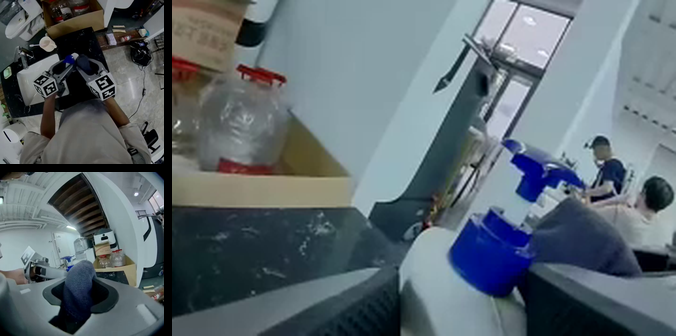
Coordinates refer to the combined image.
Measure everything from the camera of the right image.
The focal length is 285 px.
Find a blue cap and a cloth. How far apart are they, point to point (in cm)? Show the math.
Blue cap: at (489, 249), depth ~ 7.5 cm
Cloth: at (587, 235), depth ~ 12.9 cm
Offset in the image plane ~ 5.7 cm
Depth offset = 12.9 - 7.5 = 5.4 cm
Total distance = sqrt(offset in the image plane**2 + depth offset**2) = sqrt(5.7**2 + 5.4**2) = 7.9 cm
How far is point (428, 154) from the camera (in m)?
1.257
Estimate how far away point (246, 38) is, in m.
0.853
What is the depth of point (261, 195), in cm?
47.7
